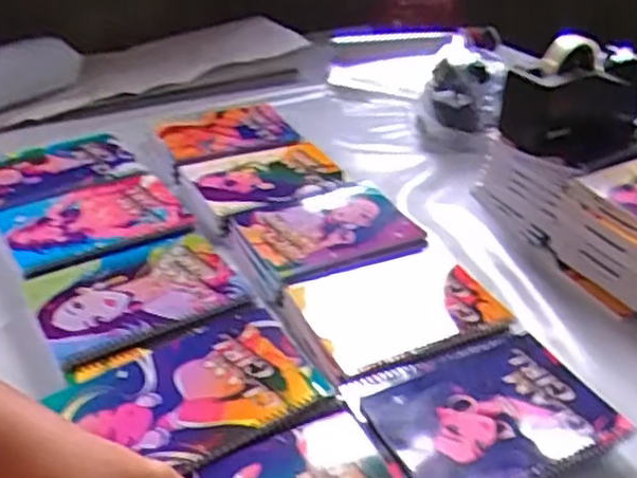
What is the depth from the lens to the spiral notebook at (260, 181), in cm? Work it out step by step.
Edge pixels: (197, 194), (338, 166)
Actual size parallel to the image plane ≈ 19.5 cm
Size in pixels = √((338 - 197)² + (194 - 166)²) = 144 px
Focal length ≈ 710 px
Distance = focal length × actual size / size in pixels = 710 × 19.5 / 144 = 96.1 cm
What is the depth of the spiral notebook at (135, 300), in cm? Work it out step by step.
Edge pixels: (40, 326), (228, 263)
Actual size parallel to the image plane ≈ 20.7 cm
Size in pixels = √((228 - 40)² + (326 - 263)²) = 198 px
Distance = focal length × actual size / size in pixels = 710 × 20.7 / 198 = 74.2 cm
